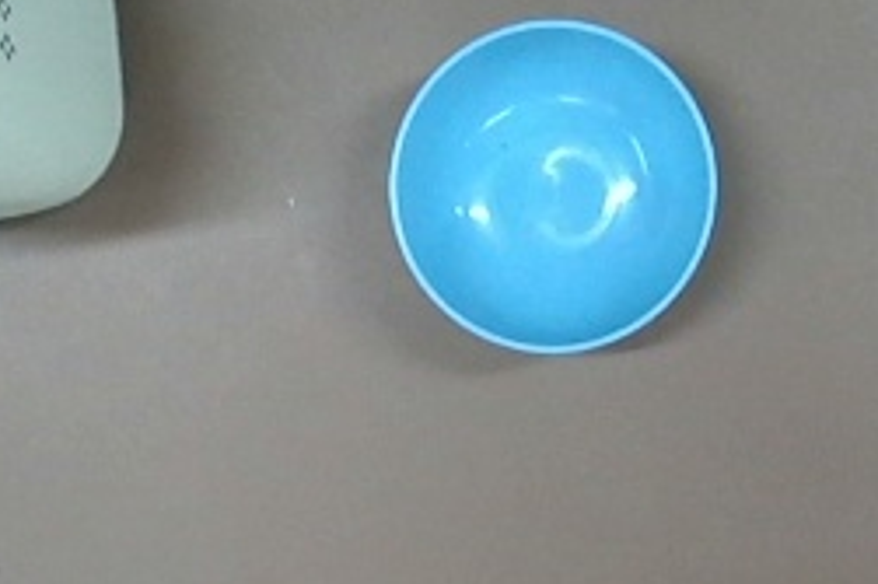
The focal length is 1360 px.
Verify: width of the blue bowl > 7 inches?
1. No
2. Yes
1. No
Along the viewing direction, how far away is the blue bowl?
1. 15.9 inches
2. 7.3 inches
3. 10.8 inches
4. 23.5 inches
4. 23.5 inches
